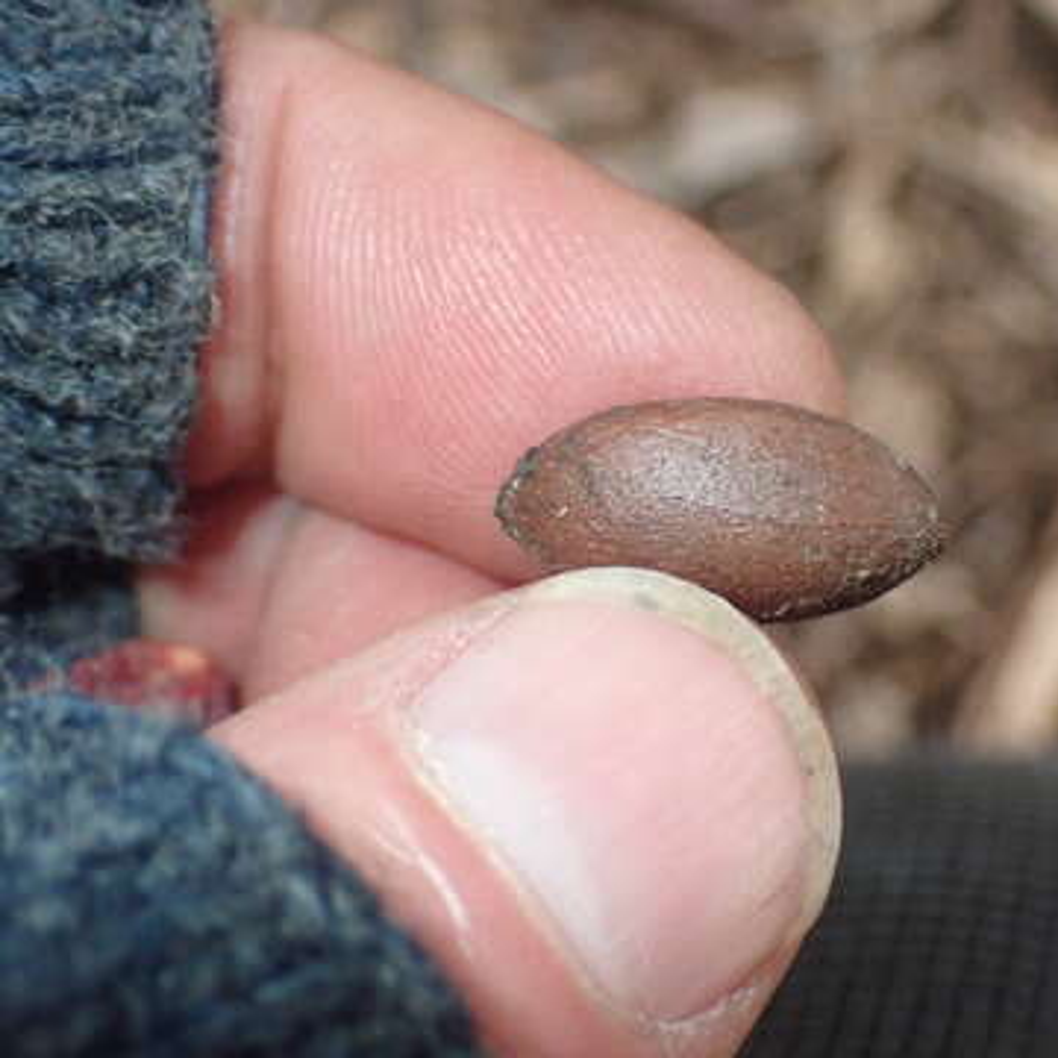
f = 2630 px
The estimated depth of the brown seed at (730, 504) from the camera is 105 millimeters.
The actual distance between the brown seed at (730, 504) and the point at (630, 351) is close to 18 millimeters.
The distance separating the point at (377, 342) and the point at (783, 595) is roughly 28 millimeters.
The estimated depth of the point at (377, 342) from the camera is 123 millimeters.
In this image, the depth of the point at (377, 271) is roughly 122 millimeters.
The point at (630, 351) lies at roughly 121 millimeters from the camera.
